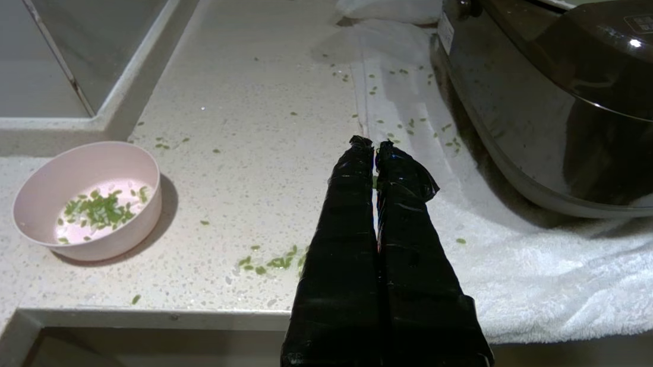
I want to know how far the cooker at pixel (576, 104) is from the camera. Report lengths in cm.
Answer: About 26.6 cm
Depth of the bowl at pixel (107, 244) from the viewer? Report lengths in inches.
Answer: About 12.3 in
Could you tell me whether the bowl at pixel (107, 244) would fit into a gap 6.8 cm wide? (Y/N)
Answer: N
